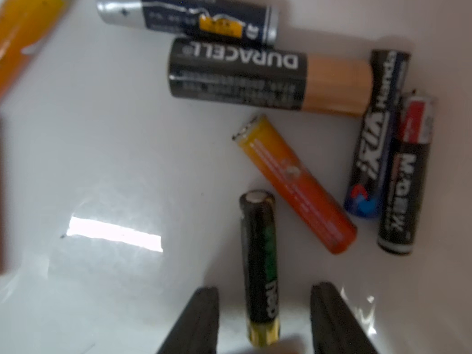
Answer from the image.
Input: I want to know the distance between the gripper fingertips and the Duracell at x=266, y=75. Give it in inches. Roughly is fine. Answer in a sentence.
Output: The separation between the fingertips and the Duracell at x=266, y=75 measures 3 in.
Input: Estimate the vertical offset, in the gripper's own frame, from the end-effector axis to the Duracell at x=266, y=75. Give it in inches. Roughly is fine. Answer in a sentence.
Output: For the arm to point straight at the Duracell at x=266, y=75, its up/down shift in the end effector's frame is 3 in up.
